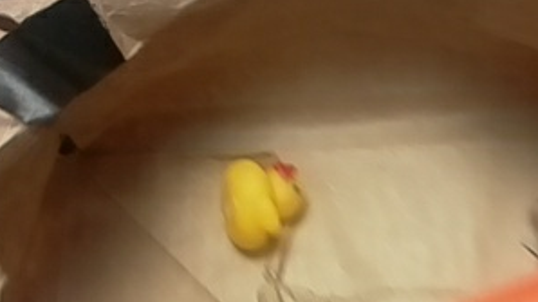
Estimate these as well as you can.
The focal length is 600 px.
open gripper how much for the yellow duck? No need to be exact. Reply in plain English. Best guess: 3 cm.
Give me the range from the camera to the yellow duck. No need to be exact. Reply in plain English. The camera is 21 cm from the yellow duck.
